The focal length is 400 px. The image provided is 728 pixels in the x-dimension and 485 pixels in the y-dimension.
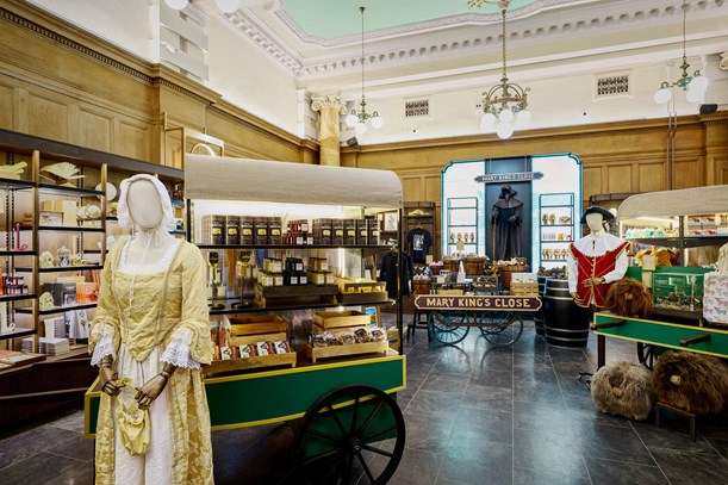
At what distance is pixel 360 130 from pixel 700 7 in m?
6.07

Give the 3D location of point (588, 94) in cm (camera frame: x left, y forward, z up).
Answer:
(-486, 867, 320)

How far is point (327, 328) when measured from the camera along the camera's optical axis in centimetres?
267

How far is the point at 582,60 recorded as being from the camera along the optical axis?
791 centimetres

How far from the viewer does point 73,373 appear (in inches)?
154

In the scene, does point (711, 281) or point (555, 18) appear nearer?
point (711, 281)

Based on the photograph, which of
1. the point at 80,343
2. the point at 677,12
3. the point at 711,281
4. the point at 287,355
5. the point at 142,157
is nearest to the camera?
the point at 287,355

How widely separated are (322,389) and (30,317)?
10.7ft

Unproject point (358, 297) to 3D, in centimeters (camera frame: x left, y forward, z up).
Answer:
(4, 267, -37)

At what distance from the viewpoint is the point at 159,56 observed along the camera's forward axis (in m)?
5.46

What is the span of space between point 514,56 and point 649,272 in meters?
5.55

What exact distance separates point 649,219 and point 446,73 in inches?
205

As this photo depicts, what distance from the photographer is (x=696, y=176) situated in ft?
26.3

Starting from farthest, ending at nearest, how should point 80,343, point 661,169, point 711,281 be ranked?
point 661,169, point 80,343, point 711,281

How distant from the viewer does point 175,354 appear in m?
1.78

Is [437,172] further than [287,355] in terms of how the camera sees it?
Yes

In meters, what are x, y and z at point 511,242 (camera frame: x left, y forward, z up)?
(-3.36, 9.09, 0.00)

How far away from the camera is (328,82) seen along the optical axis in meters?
9.38

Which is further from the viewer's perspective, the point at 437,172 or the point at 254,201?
the point at 437,172

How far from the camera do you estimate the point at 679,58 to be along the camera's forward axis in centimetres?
792

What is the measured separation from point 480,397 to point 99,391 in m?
3.35

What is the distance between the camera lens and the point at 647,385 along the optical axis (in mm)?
3525

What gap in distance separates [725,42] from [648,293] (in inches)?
259
